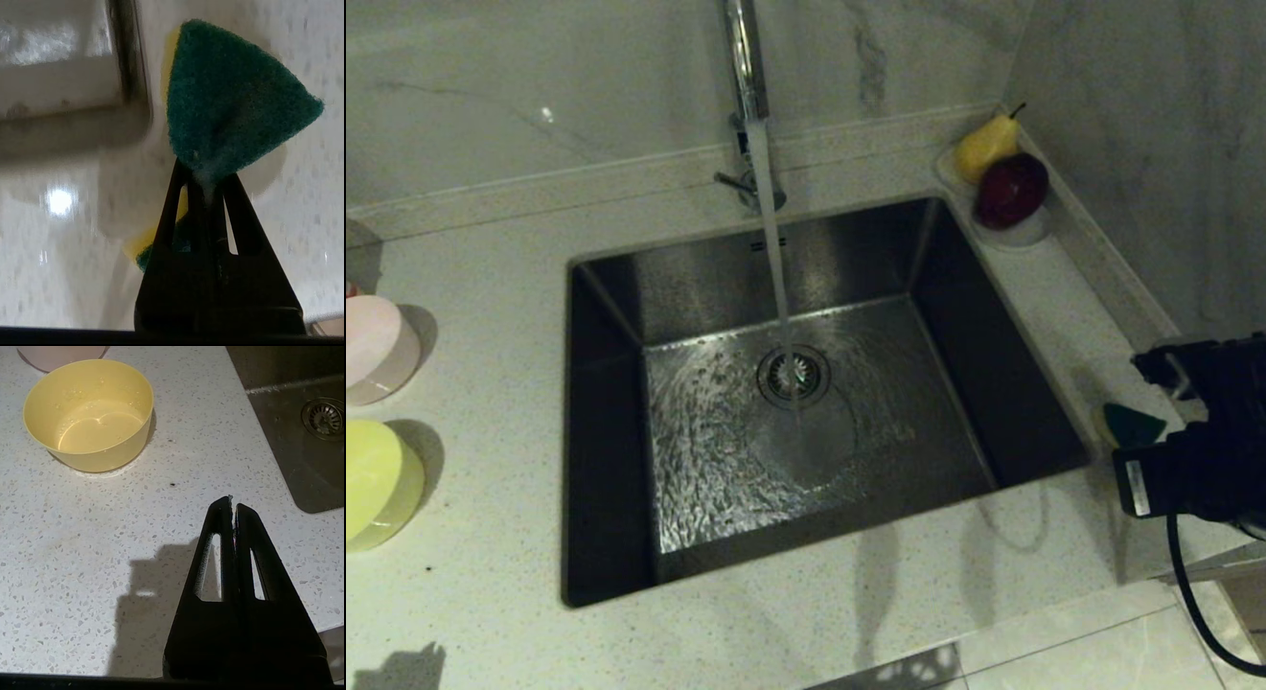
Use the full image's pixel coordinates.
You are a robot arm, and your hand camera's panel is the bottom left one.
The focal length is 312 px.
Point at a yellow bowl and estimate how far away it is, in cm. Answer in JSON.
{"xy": [89, 413], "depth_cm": 35.7}
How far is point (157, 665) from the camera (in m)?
0.235
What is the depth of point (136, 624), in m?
0.249
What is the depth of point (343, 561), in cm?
27.7
